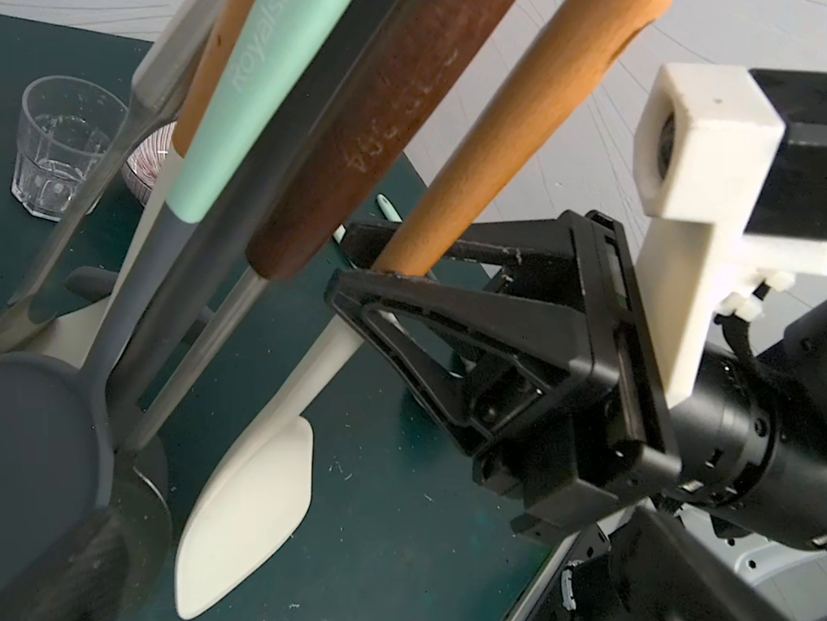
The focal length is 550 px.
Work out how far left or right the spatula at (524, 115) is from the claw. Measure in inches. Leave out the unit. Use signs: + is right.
1.5
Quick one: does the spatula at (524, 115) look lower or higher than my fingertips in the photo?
higher
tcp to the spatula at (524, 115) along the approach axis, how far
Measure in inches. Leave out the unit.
2.8
